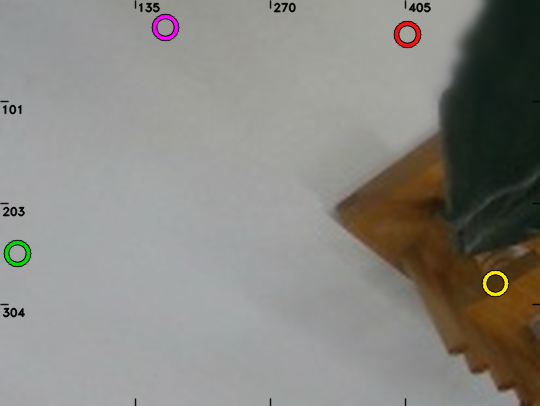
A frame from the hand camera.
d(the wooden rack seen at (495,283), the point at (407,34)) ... 10.2 cm
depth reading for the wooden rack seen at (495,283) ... 28.5 cm
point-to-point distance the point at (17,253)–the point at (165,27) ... 12.9 cm
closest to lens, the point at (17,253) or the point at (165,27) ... The point at (165,27)
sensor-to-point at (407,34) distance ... 29.5 cm
